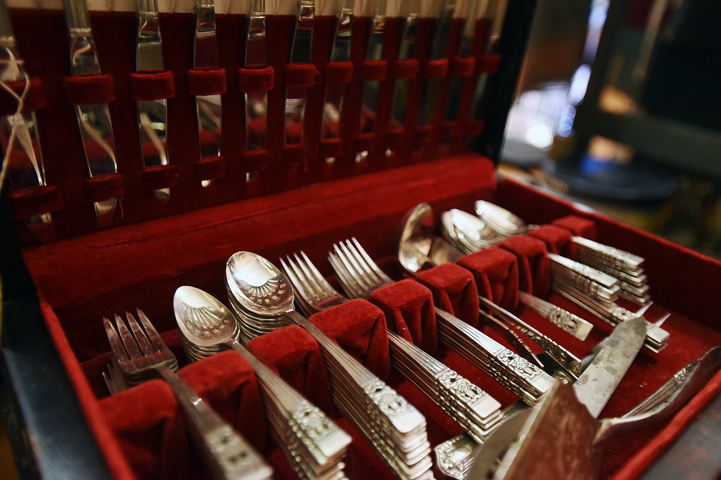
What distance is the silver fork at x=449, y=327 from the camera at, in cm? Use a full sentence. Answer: Looking through the camera, the silver fork at x=449, y=327 is about 40.3 cm away.
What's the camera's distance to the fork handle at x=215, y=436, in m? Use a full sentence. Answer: The fork handle at x=215, y=436 is at a depth of 0.275 m.
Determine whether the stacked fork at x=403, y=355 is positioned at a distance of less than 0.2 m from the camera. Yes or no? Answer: no
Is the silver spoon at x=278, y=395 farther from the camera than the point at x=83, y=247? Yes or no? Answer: no
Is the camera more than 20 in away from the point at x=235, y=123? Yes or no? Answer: no
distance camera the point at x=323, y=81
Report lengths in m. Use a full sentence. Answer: In camera coordinates, the point at x=323, y=81 has a depth of 0.458 m.
